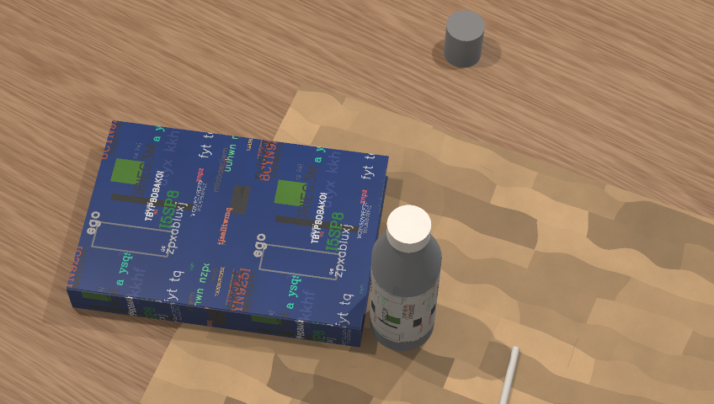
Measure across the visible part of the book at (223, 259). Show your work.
True size ≈ 15.6 cm
Edge pixels: (214, 327), (240, 137)
Apparent size = √((240 − 214)² + (327 − 137)²) = 192 px
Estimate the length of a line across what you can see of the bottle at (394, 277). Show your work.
True size ≈ 4.8 cm
Edge pixels: (370, 276), (438, 279)
Apparent size = √((438 − 370)² + (279 − 276)²) = 68 px
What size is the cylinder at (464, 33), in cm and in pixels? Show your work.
True size ≈ 4.8 cm
Edge pixels: (460, 67), (467, 10)
Apparent size = √((467 − 460)² + (67 − 10)²) = 57 px
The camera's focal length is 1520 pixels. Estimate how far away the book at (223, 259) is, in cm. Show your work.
Distance from the camera = focal length × true size ÷ apparent size = 1520 × 15.6 ÷ 192 = 123.5 cm
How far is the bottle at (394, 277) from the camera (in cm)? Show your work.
Distance from the camera = focal length × true size ÷ apparent size = 1520 × 4.8 ÷ 68 = 107.3 cm
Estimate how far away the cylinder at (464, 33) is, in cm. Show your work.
Distance from the camera = focal length × true size ÷ apparent size = 1520 × 4.8 ÷ 57 = 128.0 cm
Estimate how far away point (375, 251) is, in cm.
106.1
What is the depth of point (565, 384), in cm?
113.2
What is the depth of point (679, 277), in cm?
117.8
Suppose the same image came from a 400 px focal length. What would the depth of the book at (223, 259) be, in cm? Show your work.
Distance from the camera = focal length × true size ÷ apparent size = 400 × 15.6 ÷ 192 = 32.5 cm
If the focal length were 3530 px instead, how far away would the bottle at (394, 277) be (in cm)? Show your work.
Distance from the camera = focal length × true size ÷ apparent size = 3530 × 4.8 ÷ 68 = 249.2 cm
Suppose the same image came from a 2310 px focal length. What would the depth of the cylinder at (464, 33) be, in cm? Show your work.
Distance from the camera = focal length × true size ÷ apparent size = 2310 × 4.8 ÷ 57 = 194.5 cm
